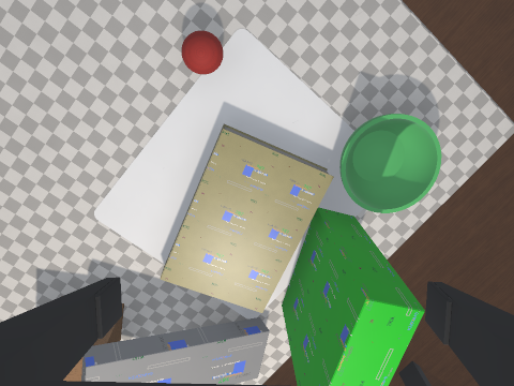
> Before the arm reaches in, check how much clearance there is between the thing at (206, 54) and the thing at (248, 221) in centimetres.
5.3
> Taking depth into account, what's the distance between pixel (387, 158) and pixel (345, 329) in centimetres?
21.2
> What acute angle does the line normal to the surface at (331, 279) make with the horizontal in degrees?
0
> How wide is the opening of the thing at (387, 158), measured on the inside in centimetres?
9.8
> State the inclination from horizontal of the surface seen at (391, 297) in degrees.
90
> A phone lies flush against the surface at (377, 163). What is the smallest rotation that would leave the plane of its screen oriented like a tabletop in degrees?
0
